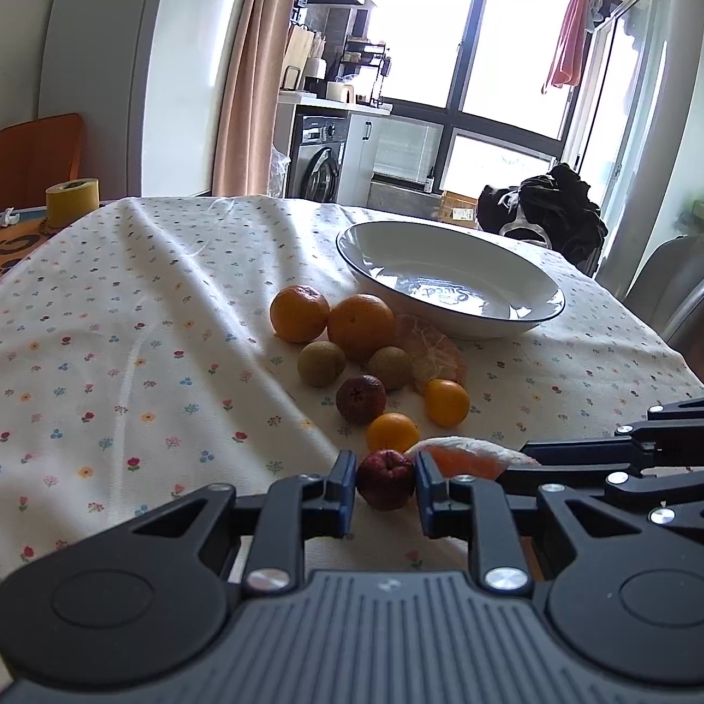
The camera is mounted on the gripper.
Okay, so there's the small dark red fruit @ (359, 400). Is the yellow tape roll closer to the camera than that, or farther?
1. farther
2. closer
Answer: 1
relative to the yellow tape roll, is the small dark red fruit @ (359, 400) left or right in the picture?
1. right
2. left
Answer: 1
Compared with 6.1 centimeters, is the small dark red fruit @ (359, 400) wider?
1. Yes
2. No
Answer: 2
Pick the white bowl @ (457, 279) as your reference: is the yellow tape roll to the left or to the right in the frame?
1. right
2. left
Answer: 2
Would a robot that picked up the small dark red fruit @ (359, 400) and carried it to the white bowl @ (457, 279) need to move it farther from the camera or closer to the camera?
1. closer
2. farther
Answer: 2
